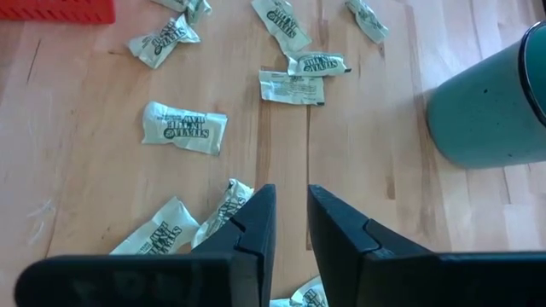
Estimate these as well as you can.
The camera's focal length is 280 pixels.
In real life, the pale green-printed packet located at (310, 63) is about 5.2 centimetres long.
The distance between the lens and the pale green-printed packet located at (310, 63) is 24.9 centimetres.
